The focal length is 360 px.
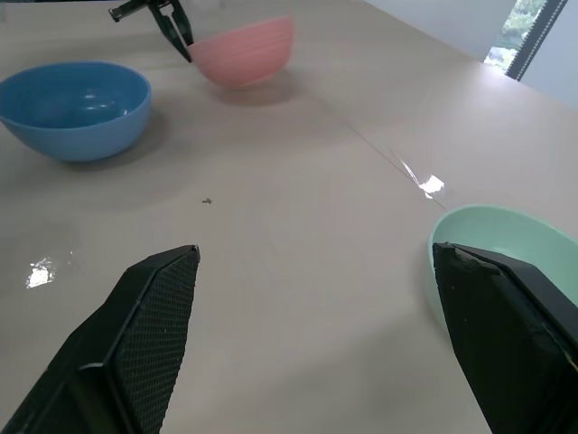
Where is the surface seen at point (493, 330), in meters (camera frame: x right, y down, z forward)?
(0.042, 0.023, 0.071)

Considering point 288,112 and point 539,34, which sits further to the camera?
point 539,34

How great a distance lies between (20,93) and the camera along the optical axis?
1.100ft

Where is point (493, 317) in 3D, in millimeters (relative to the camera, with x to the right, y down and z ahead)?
(42, 20, 71)

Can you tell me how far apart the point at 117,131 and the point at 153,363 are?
0.958 feet

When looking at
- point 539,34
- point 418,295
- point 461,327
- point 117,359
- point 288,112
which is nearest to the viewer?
point 117,359

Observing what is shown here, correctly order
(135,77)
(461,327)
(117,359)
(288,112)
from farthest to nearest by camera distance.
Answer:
(288,112)
(135,77)
(461,327)
(117,359)

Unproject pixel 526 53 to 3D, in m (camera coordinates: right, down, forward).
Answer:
(0.544, -0.365, 0.785)

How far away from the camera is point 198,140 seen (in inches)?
15.43

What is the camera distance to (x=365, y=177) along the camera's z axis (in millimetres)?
381

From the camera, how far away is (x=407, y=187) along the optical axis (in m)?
0.378

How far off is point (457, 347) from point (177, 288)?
0.069m

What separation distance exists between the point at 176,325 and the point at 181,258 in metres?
0.016

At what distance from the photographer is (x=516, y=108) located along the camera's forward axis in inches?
22.08

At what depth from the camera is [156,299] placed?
72 mm

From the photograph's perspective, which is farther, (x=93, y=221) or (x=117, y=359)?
(x=93, y=221)

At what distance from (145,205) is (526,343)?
0.305 m

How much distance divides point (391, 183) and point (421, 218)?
0.177 feet

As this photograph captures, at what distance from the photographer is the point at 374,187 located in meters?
0.372

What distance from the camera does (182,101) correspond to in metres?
0.443

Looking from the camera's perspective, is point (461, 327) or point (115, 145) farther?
point (115, 145)

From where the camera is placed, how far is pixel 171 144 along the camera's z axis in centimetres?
38.2

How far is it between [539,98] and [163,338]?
0.753 metres
